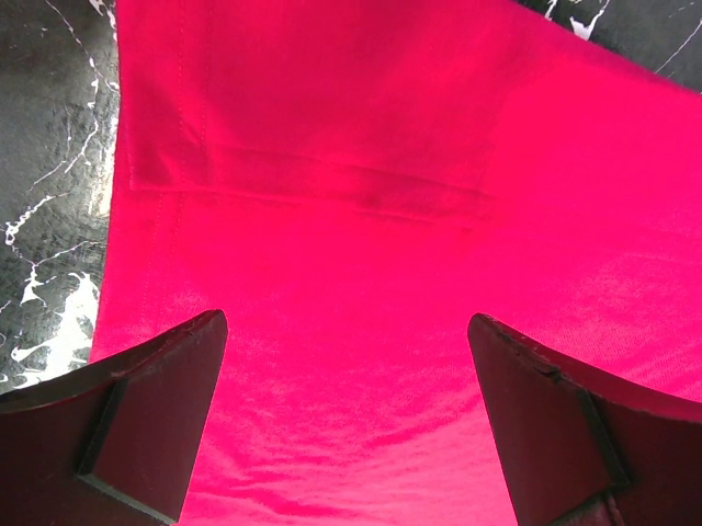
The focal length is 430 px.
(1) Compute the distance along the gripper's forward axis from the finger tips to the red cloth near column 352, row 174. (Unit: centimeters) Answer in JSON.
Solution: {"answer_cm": 3.7}
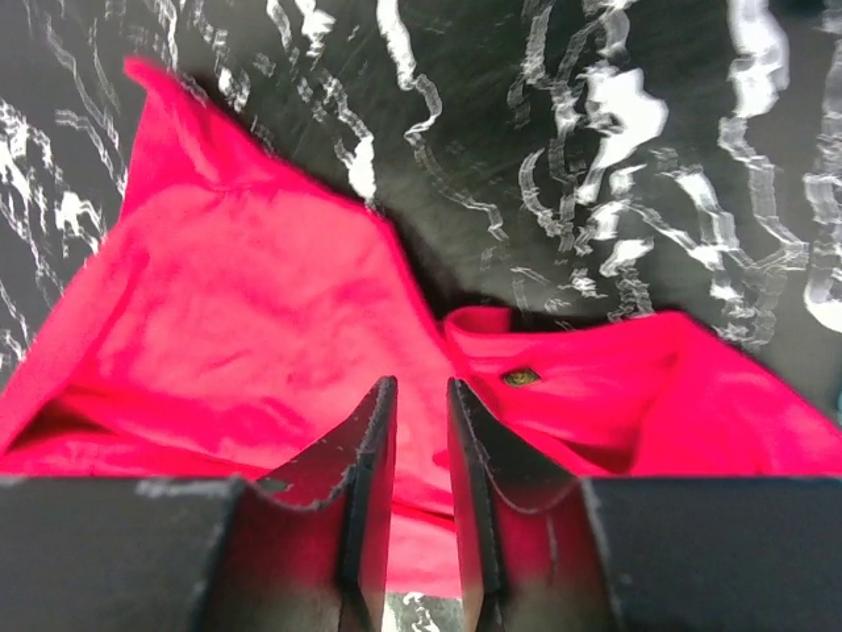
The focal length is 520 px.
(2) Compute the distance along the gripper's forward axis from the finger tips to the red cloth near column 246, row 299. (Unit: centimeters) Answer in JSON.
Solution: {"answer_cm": 12.0}
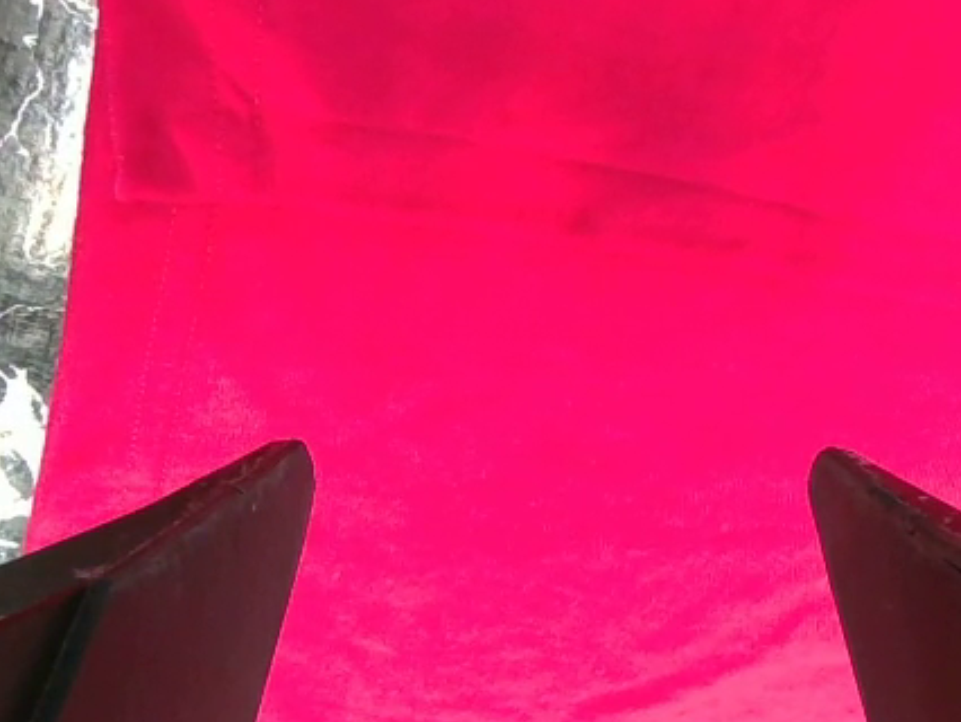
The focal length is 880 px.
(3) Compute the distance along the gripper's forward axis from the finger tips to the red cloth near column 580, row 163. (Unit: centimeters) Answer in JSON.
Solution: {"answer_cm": 4.5}
